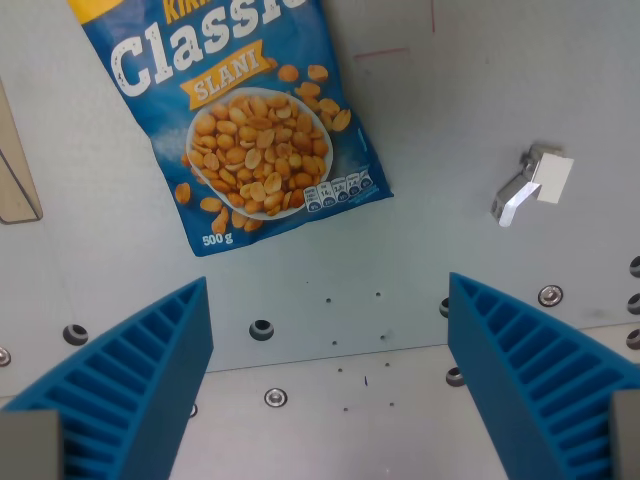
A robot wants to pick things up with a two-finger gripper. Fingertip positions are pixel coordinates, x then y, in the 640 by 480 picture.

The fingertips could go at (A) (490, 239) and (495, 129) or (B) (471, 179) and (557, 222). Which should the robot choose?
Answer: B

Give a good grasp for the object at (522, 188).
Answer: [[498, 171], [561, 203]]

